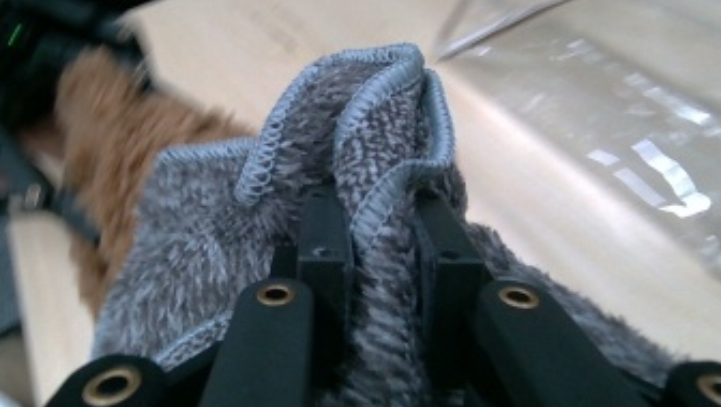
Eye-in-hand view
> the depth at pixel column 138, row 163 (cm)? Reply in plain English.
Along the camera's viewing axis, pixel column 138, row 163 is 17.3 centimeters out.
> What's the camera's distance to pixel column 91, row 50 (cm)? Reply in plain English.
Pixel column 91, row 50 appears at a camera distance of 20.0 centimeters.
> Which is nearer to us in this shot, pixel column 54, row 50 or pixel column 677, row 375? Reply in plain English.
Of pixel column 54, row 50 and pixel column 677, row 375, the camera is closer to pixel column 677, row 375.
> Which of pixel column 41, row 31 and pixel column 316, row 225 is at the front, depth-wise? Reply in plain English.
For pixel column 41, row 31 versus pixel column 316, row 225, closer to the camera is pixel column 316, row 225.
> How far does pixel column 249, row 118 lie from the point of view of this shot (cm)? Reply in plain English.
In camera coordinates, pixel column 249, row 118 has a depth of 36.1 centimeters.
